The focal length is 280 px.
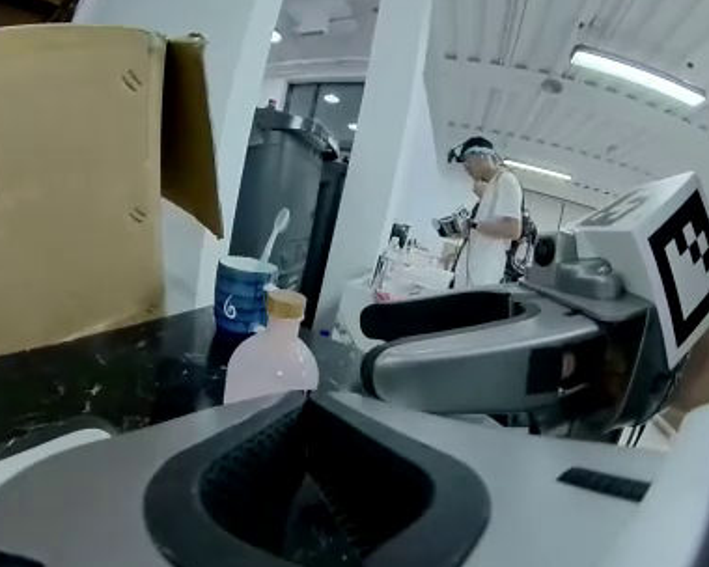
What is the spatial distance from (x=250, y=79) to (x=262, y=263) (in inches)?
20.62

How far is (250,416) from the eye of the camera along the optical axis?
0.084 metres

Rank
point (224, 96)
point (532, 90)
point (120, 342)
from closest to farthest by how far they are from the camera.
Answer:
point (120, 342)
point (224, 96)
point (532, 90)

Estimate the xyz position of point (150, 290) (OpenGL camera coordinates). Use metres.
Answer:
(-0.235, -0.013, -0.275)

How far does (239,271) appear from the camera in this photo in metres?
0.292

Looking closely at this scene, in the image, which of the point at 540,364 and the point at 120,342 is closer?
the point at 540,364

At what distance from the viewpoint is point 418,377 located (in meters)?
0.102

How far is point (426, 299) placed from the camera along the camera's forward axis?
190mm

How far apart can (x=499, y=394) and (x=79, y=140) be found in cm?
29.6

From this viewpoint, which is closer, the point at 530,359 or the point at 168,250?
the point at 530,359

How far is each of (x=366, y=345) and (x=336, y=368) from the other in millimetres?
677

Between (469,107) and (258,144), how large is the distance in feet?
12.528

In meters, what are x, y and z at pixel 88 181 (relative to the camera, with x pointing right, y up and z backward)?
(-0.211, 0.078, -0.155)

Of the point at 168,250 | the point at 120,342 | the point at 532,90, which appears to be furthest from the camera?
the point at 532,90

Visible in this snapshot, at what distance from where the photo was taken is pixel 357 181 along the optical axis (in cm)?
130.7

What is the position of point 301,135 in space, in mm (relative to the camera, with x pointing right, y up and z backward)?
(-174, 519, -887)

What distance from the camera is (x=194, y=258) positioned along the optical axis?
59.9 cm

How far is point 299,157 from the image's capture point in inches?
36.94

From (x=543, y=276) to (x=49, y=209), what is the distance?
348 mm

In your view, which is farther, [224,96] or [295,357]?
[224,96]

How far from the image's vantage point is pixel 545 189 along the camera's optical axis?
171.48 inches

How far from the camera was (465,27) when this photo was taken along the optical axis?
6.318ft

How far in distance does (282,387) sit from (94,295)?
0.693ft
